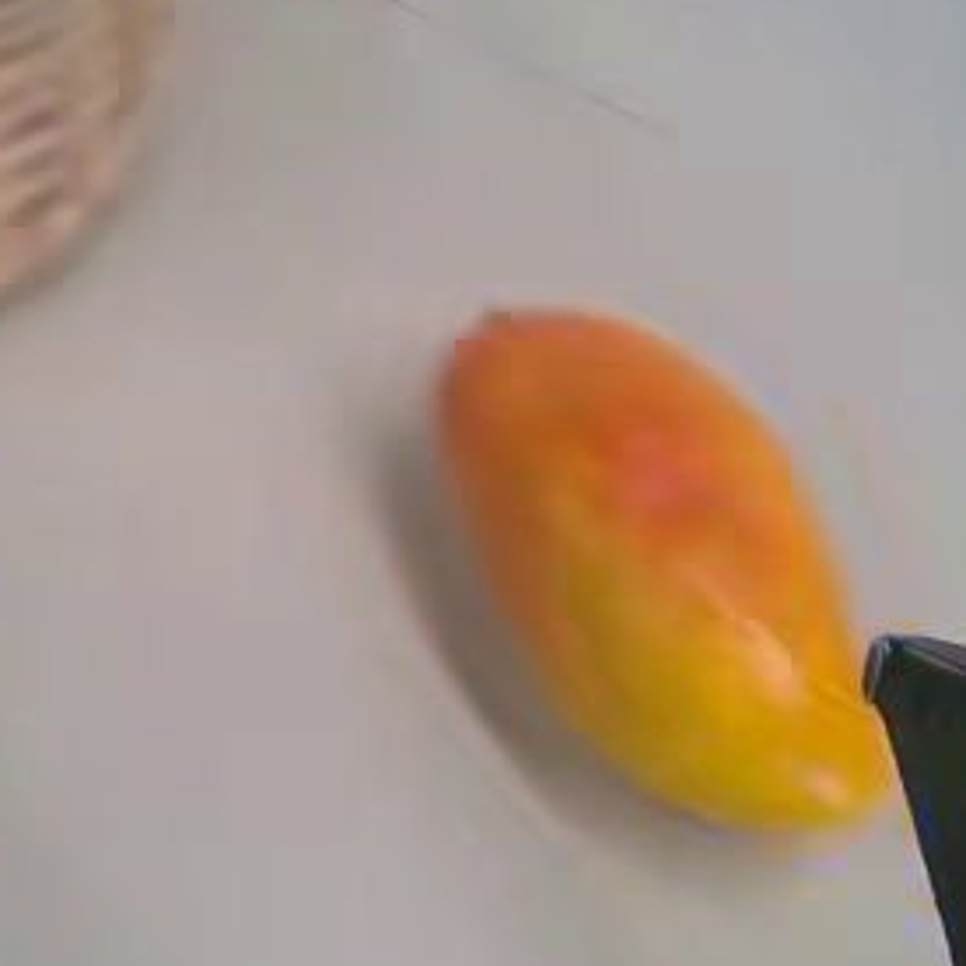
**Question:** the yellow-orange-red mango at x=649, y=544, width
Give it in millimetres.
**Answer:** 53

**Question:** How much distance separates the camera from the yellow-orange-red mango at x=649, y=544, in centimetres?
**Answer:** 22.2

